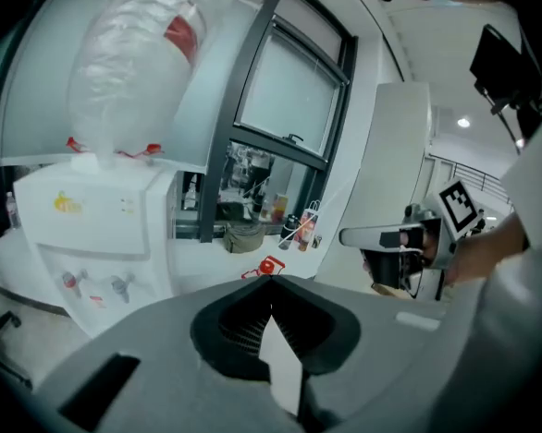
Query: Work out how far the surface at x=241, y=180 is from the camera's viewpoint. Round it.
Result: 101 cm
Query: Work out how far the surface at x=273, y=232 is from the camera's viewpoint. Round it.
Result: 118 cm
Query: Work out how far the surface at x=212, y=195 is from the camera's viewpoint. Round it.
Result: 73 cm
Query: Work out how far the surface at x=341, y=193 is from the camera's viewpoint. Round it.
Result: 105 cm
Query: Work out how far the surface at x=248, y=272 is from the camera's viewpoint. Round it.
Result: 58 cm
